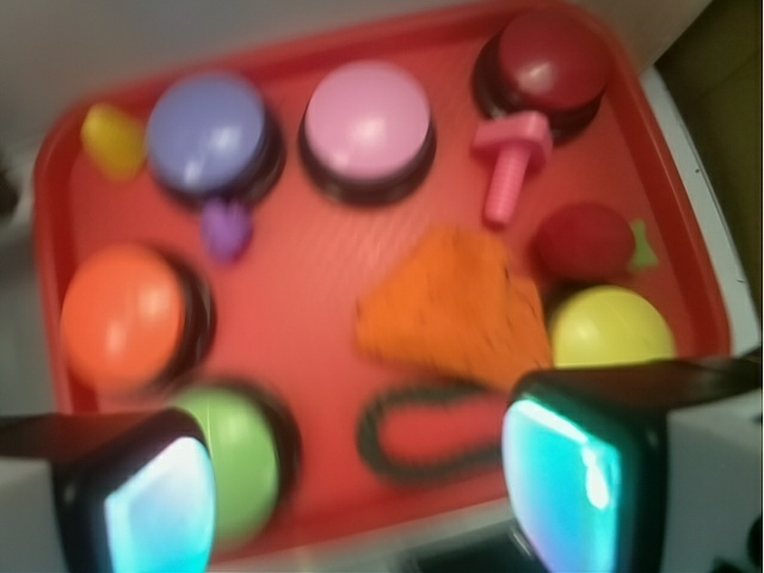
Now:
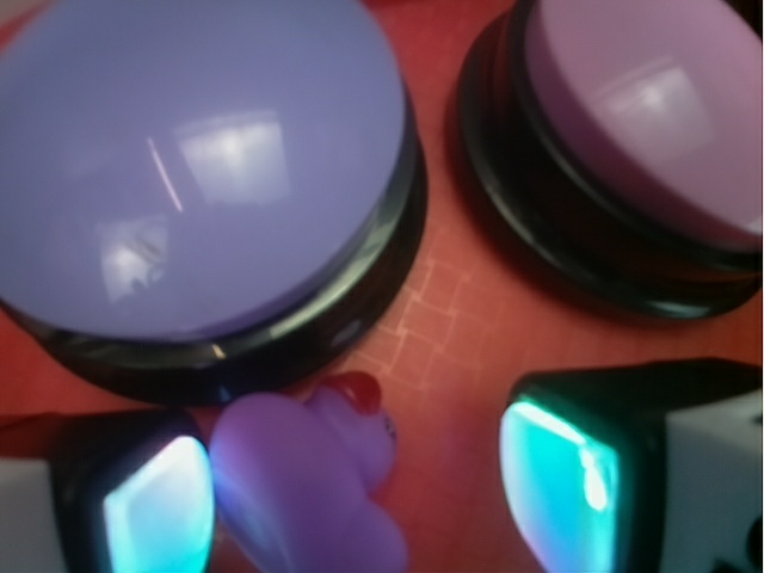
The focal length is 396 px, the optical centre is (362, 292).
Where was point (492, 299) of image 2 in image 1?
[317, 207]
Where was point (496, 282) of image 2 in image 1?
[319, 202]
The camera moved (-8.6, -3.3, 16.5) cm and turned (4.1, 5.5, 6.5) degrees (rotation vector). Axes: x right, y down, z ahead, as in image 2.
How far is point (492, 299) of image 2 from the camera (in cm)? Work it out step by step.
Match in image 1: (317, 207)
Lens distortion: small
Corrected for the turn = (317, 207) rotated by (-4.1, -5.5, -6.5) degrees = (271, 243)
Parallax in x = 271 − 492 = -221 px
Pixels from centre = 271 − 362 = -91 px
Depth = (focal length × move right − pixels from centre × move ahead) ÷ parallax = (396 × (-8.6) − (-91) × 16.5) ÷ (-221) = (-3405.6 − (-1501.5)) ÷ (-221) = -1904.1 ÷ (-221) = 8.6 cm
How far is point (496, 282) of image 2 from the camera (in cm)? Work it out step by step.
Match in image 1: (319, 202)
Lens distortion: small
Corrected for the turn = (319, 202) rotated by (-4.1, -5.5, -6.5) degrees = (272, 238)
Parallax in x = 272 − 496 = -224 px
Pixels from centre = 272 − 362 = -90 px
Depth = (focal length × move right − pixels from centre × move ahead) ÷ parallax = (396 × (-8.6) − (-90) × 16.5) ÷ (-224) = (-3405.6 − (-1485)) ÷ (-224) = -1920.6 ÷ (-224) = 8.6 cm
